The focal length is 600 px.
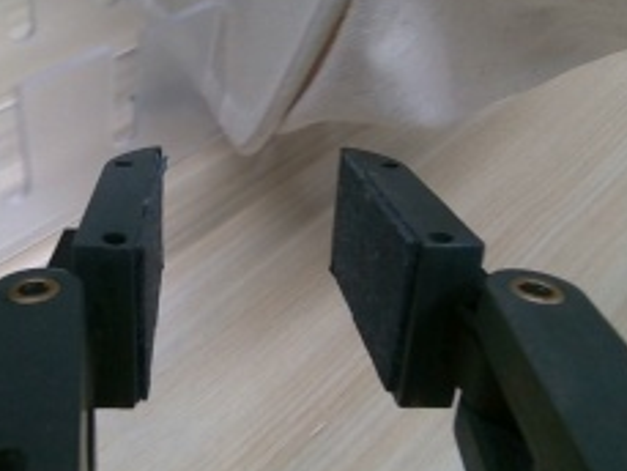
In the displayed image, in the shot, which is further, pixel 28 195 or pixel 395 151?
pixel 395 151

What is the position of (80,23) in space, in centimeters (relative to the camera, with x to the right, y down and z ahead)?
(-9.2, -8.4, 21.9)

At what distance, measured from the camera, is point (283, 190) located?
22.3cm

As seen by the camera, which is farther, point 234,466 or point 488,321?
point 234,466

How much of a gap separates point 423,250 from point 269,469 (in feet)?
0.35

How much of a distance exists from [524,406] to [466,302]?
0.02 meters

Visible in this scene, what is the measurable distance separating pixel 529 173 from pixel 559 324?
192mm

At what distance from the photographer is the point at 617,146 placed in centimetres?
27.6

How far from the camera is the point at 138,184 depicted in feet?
0.30

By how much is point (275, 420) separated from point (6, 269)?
0.314ft

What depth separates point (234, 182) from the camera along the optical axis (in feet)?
0.72

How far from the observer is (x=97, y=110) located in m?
0.16

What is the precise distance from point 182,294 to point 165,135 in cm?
5.5

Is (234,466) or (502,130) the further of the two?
(502,130)

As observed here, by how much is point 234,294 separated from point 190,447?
0.05 meters

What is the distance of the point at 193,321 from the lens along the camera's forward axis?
185 millimetres

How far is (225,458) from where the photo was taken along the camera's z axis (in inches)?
6.50

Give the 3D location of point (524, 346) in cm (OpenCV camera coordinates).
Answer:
(2.2, 1.2, 7.0)

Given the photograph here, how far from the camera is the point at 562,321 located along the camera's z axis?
0.07 meters

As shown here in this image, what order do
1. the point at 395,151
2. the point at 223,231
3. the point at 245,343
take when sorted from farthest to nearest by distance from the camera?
the point at 395,151, the point at 223,231, the point at 245,343

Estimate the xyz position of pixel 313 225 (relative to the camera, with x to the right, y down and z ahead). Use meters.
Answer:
(-0.001, -0.004, 0.217)

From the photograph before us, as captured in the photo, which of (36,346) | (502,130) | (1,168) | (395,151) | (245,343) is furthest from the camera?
(502,130)

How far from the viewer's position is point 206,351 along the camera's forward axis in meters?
0.18
